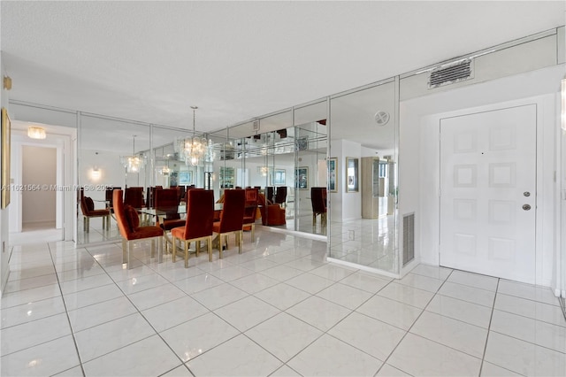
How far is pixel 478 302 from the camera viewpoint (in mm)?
2467

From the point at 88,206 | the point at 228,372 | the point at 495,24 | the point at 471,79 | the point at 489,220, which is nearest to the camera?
the point at 228,372

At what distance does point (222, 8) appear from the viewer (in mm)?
2010

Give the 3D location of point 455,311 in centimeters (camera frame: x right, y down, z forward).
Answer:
(164, 116, 230)

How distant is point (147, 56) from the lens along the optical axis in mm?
2756

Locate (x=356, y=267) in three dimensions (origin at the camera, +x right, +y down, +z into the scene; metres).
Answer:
(1.06, 1.14, 3.48)

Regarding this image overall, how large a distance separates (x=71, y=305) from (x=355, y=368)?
2.69m

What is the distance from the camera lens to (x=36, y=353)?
67.6 inches

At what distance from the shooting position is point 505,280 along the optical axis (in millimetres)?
2984

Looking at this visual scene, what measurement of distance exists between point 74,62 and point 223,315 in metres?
3.37

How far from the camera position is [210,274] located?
10.5ft

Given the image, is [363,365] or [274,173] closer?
[363,365]

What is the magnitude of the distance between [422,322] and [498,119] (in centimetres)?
276

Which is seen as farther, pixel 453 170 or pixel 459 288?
pixel 453 170

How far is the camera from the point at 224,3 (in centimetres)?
195

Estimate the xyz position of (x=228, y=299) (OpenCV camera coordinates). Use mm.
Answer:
(-562, 1147, 2504)

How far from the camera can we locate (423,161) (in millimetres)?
3695

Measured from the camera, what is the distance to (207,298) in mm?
2527

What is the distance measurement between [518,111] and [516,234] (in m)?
1.49

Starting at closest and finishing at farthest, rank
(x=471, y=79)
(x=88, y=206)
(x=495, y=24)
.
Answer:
(x=495, y=24)
(x=471, y=79)
(x=88, y=206)

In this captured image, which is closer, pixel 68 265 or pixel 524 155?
pixel 524 155

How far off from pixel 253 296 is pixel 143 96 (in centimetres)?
364

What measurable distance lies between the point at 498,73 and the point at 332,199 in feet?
10.5
